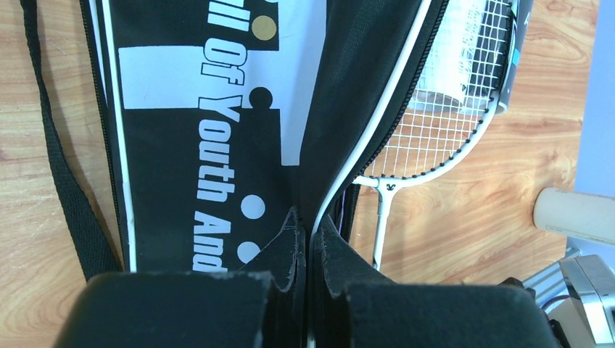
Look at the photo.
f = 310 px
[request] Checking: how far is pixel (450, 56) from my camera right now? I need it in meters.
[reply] Approx. 0.239 meters
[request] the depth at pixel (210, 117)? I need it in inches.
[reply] Approx. 7.1 inches
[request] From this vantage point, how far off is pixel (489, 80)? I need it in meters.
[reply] Approx. 0.271 meters
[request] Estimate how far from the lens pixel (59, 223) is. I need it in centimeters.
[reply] Approx. 17.7 centimeters
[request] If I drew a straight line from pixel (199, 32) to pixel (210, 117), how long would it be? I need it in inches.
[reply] Approx. 1.9 inches
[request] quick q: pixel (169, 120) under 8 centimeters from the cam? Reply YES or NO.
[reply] NO
